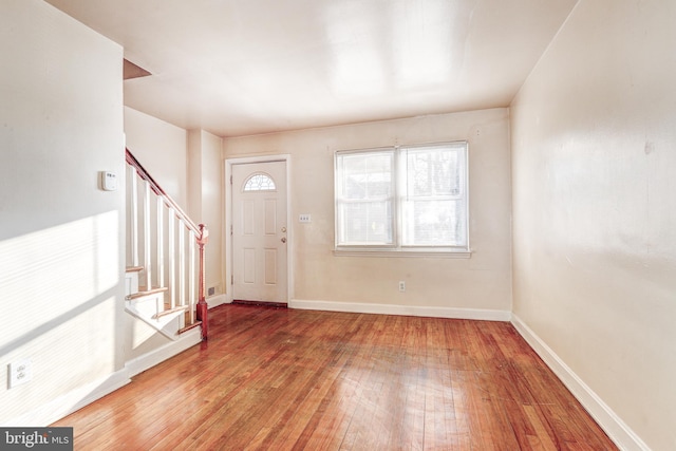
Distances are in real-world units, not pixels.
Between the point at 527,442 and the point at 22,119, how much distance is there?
3.26 m

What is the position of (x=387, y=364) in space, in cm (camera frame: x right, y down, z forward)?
(41, 116, 267)

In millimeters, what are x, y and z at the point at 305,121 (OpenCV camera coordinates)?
(-421, -1352, 4199)

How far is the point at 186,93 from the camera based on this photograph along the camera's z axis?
10.6ft

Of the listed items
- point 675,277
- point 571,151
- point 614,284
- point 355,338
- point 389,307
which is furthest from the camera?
point 389,307

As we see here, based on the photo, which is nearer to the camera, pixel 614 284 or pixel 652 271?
pixel 652 271

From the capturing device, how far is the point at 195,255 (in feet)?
14.9

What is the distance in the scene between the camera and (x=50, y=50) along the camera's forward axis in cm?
194

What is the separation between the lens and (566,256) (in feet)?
7.45

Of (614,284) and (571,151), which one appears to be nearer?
(614,284)

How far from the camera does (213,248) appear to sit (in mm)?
4707

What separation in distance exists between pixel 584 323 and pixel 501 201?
2031 millimetres

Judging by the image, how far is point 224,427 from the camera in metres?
1.85

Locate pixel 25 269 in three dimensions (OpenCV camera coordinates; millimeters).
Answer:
(-1746, 248, 1798)

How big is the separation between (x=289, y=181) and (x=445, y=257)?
2.32 m

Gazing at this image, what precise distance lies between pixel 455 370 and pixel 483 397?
16.1 inches

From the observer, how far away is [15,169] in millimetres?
1762

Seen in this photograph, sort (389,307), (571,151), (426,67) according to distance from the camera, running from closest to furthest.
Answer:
(571,151) < (426,67) < (389,307)

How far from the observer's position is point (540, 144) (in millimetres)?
2738

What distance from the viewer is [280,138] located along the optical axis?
462 centimetres

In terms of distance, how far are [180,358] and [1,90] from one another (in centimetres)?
222

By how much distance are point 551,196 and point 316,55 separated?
7.06 ft

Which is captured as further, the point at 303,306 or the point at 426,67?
the point at 303,306
